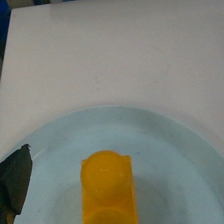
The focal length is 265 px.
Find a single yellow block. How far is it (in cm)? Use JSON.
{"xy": [108, 201], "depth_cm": 13.5}
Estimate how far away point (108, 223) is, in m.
0.125
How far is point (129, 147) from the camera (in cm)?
20.8
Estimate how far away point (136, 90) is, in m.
0.247
